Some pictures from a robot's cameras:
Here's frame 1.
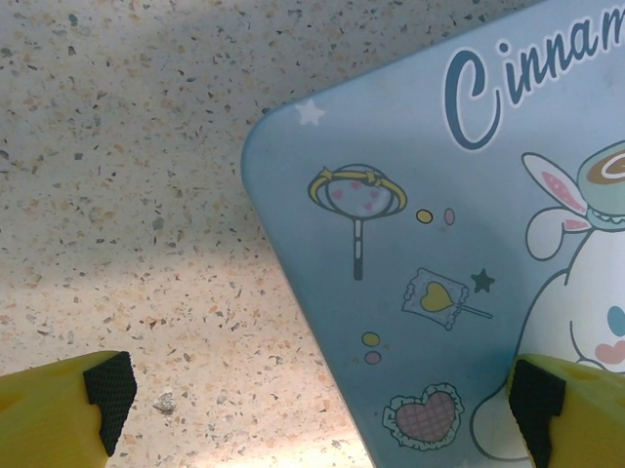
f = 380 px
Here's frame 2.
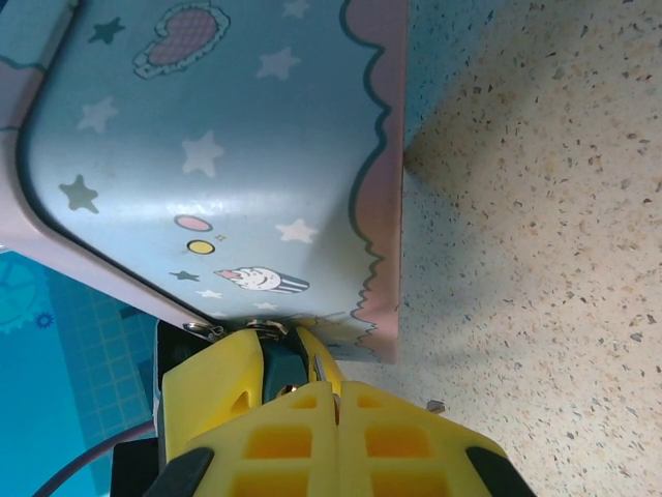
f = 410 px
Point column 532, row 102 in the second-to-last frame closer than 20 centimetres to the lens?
yep
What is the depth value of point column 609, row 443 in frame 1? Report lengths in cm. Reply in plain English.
Its depth is about 6.3 centimetres.
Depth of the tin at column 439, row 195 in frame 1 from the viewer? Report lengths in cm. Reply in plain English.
8.8 centimetres or so.
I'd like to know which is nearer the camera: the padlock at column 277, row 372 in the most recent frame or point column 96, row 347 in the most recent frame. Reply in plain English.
The padlock at column 277, row 372 in the most recent frame is nearer.
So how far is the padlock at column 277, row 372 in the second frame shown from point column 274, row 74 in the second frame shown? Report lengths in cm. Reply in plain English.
About 7.8 centimetres apart.
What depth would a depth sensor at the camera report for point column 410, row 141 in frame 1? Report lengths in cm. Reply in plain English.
Estimated at 8.7 centimetres.
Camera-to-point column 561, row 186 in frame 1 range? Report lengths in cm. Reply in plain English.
That's 9.3 centimetres.
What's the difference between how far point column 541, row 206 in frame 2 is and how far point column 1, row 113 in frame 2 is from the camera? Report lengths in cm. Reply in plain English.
Around 9.4 centimetres, I think.
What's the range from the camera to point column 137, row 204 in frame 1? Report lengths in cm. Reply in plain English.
Estimated at 14.8 centimetres.
